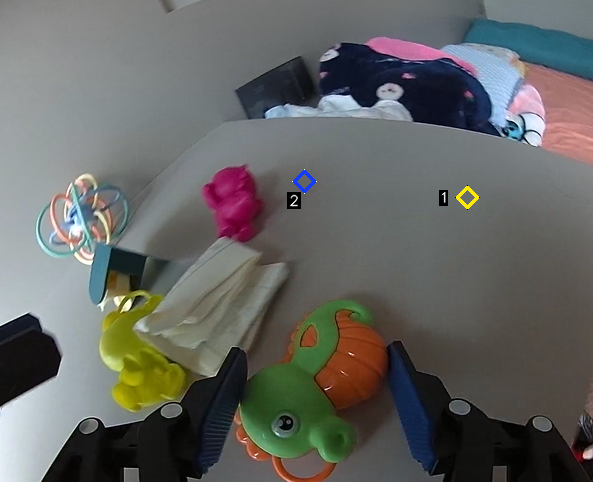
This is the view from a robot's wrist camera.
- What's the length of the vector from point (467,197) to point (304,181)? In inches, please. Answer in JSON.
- {"estimate_in": 4.9}
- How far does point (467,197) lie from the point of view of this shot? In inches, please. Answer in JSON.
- {"estimate_in": 6.5}
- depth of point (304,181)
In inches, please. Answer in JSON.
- {"estimate_in": 9.2}
